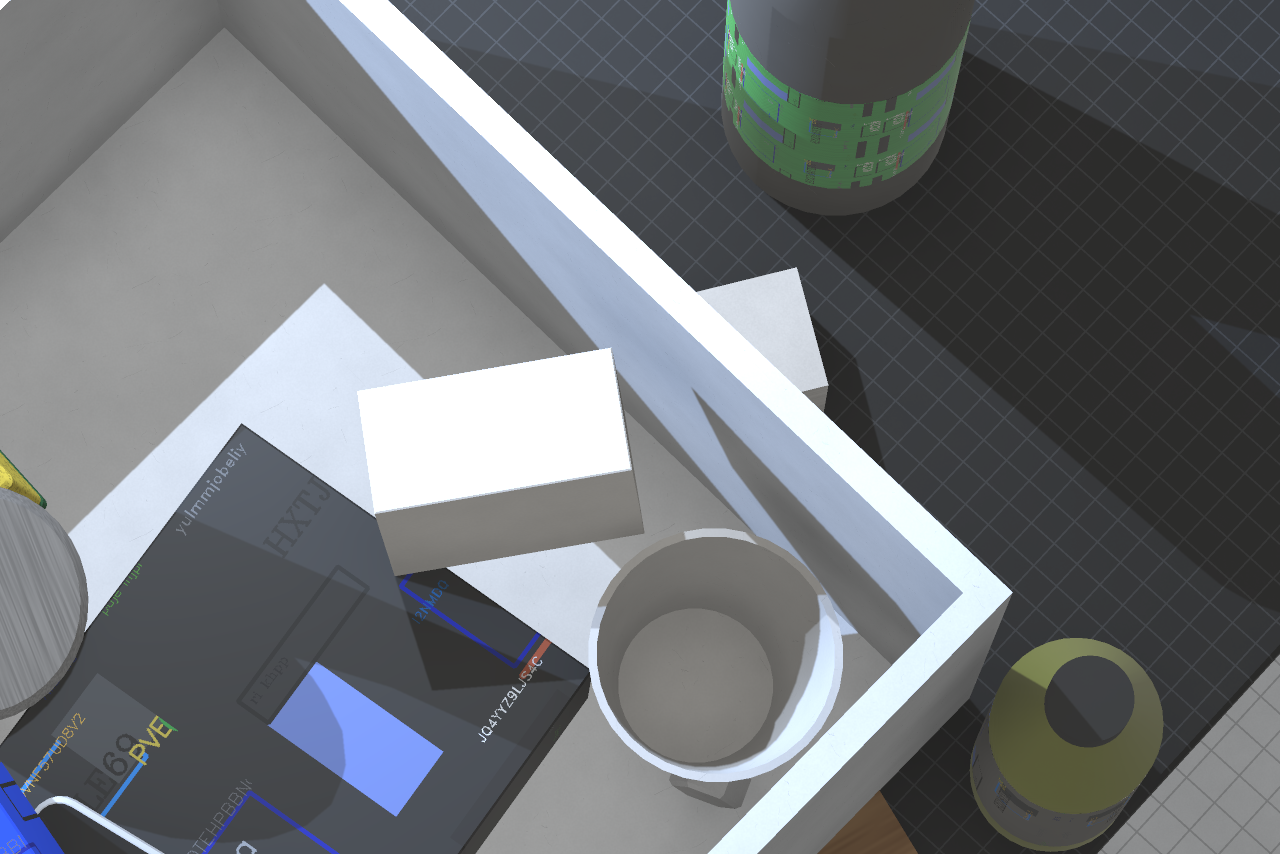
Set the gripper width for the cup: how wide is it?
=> ~0.09 m
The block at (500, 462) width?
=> ~0.09 m
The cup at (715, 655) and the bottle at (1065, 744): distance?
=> ~0.17 m
